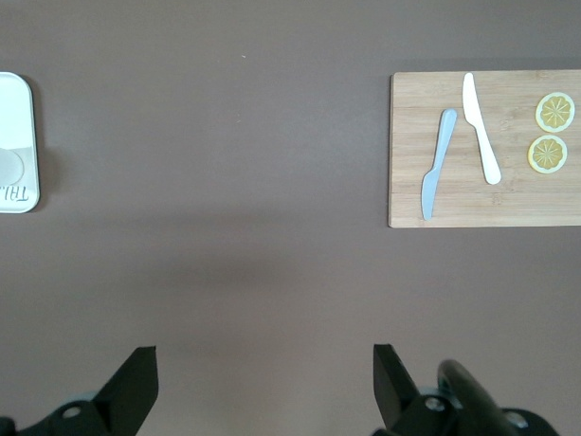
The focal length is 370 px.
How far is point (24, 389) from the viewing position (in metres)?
0.638

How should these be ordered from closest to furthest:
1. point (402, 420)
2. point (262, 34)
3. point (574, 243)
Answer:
point (402, 420), point (262, 34), point (574, 243)

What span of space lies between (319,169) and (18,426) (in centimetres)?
69.4

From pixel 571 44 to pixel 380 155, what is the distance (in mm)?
336

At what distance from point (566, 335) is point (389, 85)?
20.37 inches

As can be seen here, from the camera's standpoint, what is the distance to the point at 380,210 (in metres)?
0.598

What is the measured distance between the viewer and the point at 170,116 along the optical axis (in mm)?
581

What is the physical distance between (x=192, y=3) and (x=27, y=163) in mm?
369

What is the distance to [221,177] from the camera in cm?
59.2

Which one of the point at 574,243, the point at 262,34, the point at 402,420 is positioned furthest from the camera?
the point at 574,243

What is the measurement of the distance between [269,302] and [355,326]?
0.152 metres

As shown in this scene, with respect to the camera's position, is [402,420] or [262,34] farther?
[262,34]

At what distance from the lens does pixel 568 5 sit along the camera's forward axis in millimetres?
556

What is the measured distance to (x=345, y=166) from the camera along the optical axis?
1.933 feet

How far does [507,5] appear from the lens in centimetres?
55.6

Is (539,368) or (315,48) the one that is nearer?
(315,48)

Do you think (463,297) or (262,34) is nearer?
(262,34)

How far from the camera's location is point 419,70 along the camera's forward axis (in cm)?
57.0

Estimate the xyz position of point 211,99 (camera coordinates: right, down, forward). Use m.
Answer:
(-0.124, -0.186, 0.577)

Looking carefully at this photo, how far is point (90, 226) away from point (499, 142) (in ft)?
2.204

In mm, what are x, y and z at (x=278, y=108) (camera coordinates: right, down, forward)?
(-20, -173, 578)

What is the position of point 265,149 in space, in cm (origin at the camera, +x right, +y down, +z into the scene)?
(-4.0, -11.0, 58.6)

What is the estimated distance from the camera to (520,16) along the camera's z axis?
558 mm
